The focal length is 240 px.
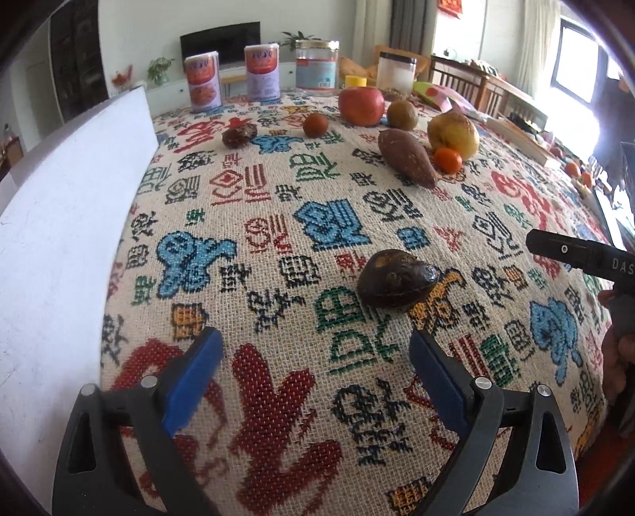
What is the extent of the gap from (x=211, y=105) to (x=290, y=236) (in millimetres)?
387

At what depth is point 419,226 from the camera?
0.170 meters

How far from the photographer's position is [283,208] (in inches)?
7.06

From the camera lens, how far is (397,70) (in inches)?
15.07

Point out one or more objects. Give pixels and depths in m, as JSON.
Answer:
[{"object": "dark wrinkled fruit", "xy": [397, 284], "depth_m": 0.113}, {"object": "patterned tablecloth", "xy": [278, 222], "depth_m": 0.169}]

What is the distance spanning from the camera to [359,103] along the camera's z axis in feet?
0.879

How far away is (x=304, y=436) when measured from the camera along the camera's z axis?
87mm

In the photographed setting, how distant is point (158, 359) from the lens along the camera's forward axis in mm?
104

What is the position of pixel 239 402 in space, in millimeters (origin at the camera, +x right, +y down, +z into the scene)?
(-34, 64, 96)

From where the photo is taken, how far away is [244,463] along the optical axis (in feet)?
0.252

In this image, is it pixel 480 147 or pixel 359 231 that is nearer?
pixel 359 231

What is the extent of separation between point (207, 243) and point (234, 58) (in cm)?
285.7

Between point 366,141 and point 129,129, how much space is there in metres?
0.271

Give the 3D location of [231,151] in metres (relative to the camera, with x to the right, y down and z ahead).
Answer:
(-0.093, -0.125, 0.244)

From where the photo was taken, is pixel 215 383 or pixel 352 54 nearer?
pixel 215 383

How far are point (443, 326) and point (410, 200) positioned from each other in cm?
11.3

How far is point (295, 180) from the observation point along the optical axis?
20.3cm

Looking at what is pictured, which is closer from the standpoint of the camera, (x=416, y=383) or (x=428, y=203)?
(x=416, y=383)
